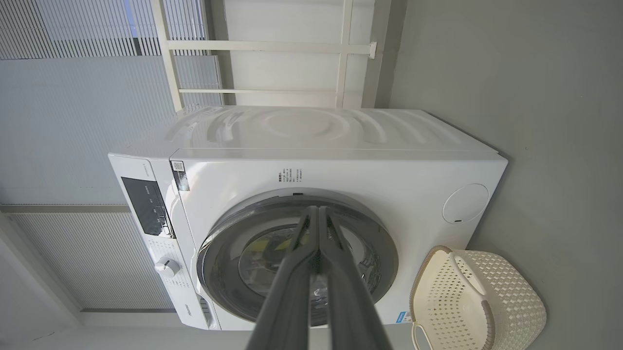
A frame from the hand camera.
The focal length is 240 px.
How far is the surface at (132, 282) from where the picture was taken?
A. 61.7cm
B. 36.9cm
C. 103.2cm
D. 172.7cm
D.
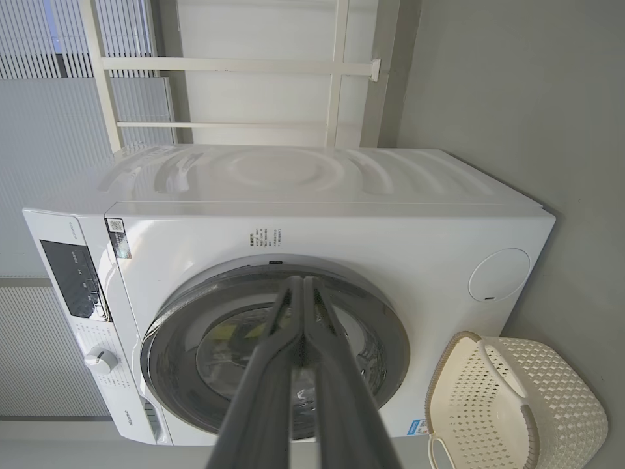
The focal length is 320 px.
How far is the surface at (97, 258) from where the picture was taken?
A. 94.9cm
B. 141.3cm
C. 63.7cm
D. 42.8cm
D.
